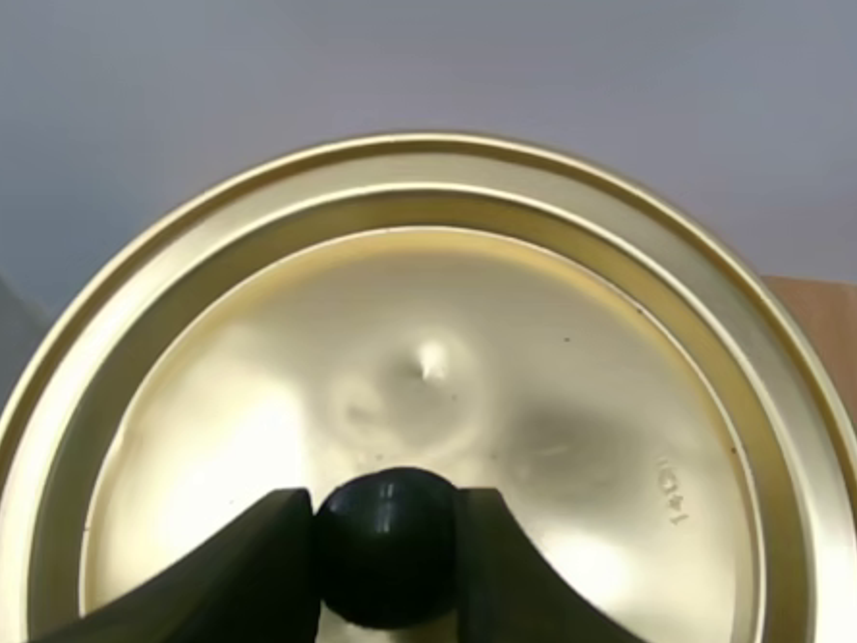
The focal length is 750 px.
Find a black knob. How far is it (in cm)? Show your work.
Location: (385, 547)
Edge pixels: (385, 470), (385, 628)
Span in the image = 628 − 470 = 158 px
Physical span ≈ 2.5 cm
Distance = focal length × physical span / span in the image = 750 × 2.5 / 158 = 11.9 cm
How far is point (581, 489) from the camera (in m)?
0.143
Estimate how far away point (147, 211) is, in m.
0.415
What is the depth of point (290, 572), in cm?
11.0
